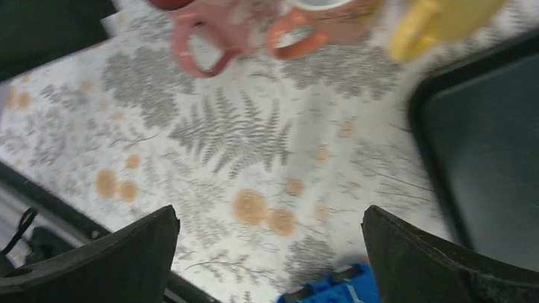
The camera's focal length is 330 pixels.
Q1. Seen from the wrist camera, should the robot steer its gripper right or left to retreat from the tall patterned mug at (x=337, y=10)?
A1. left

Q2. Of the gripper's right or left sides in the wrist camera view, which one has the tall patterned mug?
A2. right

